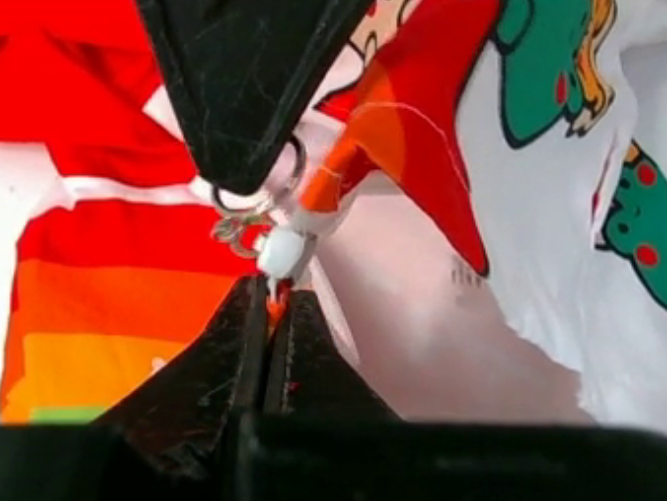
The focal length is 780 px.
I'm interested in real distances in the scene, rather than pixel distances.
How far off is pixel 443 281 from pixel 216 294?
110mm

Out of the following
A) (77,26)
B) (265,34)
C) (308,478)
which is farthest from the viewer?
(77,26)

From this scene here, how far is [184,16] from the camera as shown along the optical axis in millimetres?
138

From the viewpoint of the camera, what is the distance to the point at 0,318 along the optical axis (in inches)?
16.89

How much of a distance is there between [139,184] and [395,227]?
13.6 centimetres

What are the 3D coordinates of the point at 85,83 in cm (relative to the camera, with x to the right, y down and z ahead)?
(-13.7, -9.3, 42.2)

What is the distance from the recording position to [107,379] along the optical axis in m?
0.352

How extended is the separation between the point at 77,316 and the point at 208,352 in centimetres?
28.2

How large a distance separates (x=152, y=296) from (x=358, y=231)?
105 mm

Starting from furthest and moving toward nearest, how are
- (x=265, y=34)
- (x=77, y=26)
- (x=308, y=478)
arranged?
(x=77, y=26) > (x=265, y=34) > (x=308, y=478)

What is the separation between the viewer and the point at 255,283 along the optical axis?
5.53 inches

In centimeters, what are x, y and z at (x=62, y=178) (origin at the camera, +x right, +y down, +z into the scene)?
(-14.2, -3.8, 40.1)

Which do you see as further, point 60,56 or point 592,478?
point 60,56

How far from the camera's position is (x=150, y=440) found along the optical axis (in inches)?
2.98

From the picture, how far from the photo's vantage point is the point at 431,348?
361mm

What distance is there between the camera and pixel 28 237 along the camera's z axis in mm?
389

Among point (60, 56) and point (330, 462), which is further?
point (60, 56)

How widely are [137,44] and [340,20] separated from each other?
31.8 cm

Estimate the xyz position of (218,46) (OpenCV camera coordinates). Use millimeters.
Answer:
(-21, -38, 141)

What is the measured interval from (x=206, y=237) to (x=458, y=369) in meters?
0.139

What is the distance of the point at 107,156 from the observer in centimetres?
40.2

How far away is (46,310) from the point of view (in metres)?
0.366
